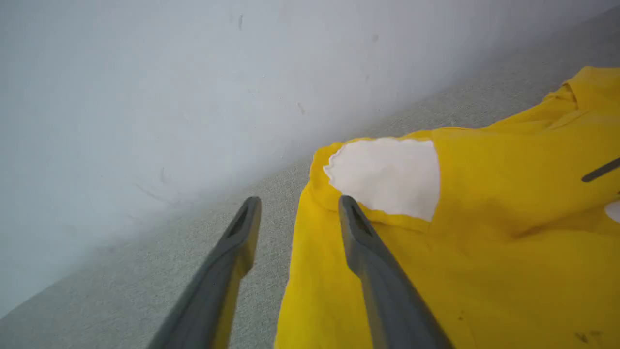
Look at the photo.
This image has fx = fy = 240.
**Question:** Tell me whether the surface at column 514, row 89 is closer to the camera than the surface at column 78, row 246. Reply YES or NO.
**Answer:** YES

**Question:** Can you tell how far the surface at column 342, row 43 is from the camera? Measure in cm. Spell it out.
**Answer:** thirty centimetres

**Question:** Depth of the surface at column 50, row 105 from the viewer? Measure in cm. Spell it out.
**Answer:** twenty-six centimetres

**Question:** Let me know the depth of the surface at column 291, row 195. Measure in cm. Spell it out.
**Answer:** twenty-four centimetres

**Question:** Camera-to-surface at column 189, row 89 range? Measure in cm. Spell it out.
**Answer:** twenty-nine centimetres

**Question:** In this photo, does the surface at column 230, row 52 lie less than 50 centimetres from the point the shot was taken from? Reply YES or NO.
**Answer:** YES

